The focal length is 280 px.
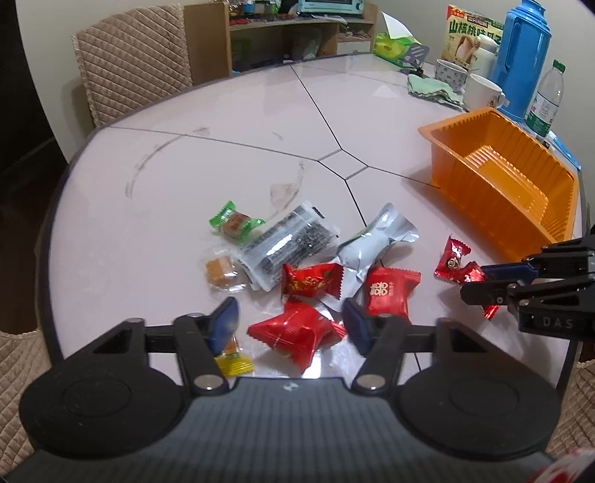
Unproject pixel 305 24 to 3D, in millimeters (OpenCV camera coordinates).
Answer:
(76, -1083, 1122)

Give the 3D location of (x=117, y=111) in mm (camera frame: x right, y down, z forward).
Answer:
(-665, -476, 840)

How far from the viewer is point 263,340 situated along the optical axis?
0.159m

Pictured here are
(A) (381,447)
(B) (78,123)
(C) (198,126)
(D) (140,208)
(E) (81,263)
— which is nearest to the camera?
(A) (381,447)

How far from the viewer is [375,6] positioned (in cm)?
106.6

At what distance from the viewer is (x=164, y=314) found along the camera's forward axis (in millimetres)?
203

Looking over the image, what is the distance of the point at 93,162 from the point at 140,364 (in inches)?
15.98

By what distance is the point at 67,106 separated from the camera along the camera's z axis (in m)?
0.834

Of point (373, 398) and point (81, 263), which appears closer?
point (373, 398)

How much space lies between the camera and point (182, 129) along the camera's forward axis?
0.379 m

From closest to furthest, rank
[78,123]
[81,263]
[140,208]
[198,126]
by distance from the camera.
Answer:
[81,263] < [140,208] < [198,126] < [78,123]

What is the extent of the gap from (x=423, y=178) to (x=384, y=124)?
5.32 inches

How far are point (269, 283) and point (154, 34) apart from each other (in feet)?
3.530

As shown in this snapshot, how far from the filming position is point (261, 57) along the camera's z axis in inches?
51.02

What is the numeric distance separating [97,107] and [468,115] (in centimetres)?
112.2

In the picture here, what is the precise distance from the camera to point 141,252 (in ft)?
0.785

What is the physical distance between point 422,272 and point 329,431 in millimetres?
222

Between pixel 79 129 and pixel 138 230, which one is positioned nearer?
pixel 138 230

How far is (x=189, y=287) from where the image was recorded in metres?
0.220

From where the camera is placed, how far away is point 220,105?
42.9 centimetres

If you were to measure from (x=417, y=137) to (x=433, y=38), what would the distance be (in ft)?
3.580

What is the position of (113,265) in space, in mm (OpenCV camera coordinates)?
(-171, 29, 229)

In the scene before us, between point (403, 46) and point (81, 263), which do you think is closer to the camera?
point (81, 263)
